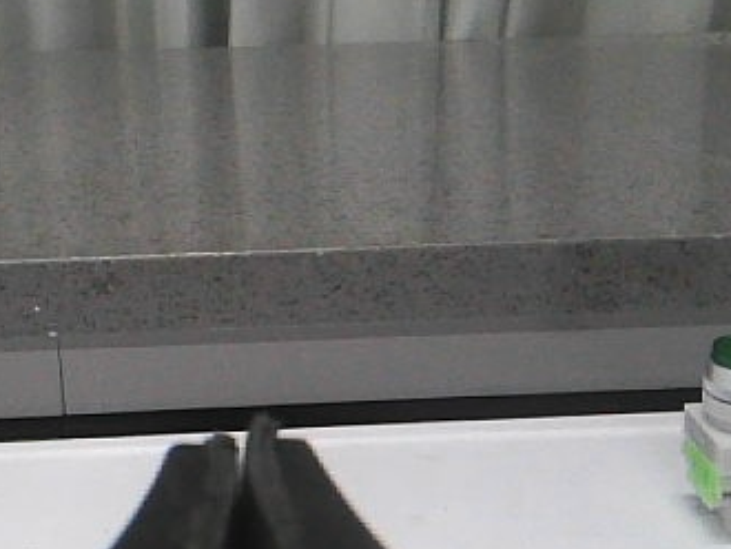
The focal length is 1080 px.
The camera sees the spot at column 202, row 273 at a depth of 512 mm.
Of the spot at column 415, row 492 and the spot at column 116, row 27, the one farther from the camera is the spot at column 116, row 27.
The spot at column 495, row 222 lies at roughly 558 mm from the camera.
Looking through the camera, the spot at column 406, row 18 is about 1118 mm away.
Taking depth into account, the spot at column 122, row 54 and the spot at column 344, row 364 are 624 mm apart.
